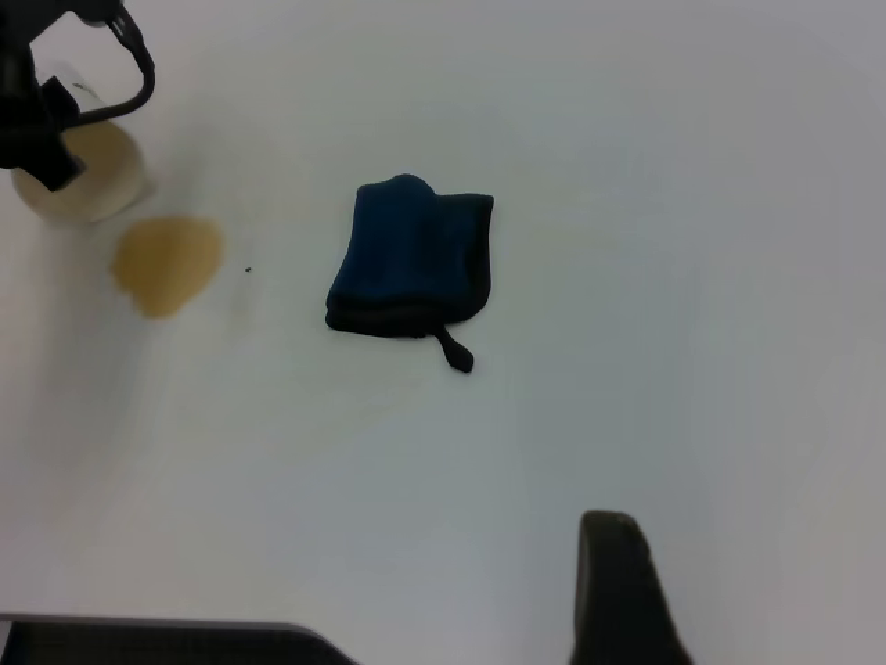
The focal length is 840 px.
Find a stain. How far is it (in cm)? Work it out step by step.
Pixel: (168, 259)
Opposite edges: (127, 292), (210, 220)
Apparent span = sqrt((210 - 127)^2 + (292 - 220)^2) = 110 px
Physical span: about 7.9 cm
Depth = focal length * physical span / apparent span = 840 * 7.9 / 110 = 60.3 cm
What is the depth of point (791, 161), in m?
0.604
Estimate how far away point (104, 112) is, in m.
0.686
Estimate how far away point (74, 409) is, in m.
0.545
